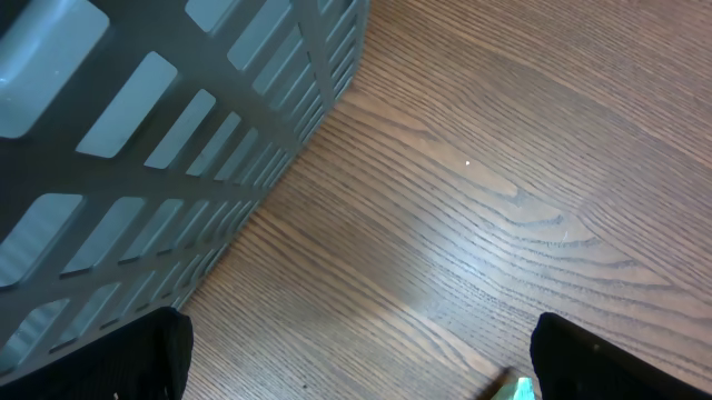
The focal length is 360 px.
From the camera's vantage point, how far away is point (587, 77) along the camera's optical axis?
282 millimetres

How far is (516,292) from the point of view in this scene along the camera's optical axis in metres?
0.275

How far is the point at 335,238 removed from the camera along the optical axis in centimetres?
28.5

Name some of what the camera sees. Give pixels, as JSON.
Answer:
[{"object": "grey basket", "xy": [135, 132]}]

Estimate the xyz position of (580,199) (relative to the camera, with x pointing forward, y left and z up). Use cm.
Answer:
(27.7, -17.1, 0.1)

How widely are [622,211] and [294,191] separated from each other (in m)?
0.254

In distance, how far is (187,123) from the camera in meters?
0.117

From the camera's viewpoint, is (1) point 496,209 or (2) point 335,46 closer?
(2) point 335,46

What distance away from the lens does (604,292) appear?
27.1cm

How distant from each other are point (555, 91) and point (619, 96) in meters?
0.049

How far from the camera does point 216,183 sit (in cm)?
17.6

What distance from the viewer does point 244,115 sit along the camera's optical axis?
15.1cm

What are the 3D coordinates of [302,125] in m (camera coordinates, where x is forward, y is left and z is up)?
(0.241, 0.037, 0.051)

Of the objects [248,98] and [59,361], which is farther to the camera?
[248,98]

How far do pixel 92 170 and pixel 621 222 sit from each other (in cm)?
32.6

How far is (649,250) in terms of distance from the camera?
27.1 cm

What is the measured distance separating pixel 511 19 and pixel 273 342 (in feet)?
1.051

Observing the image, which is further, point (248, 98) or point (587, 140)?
point (587, 140)
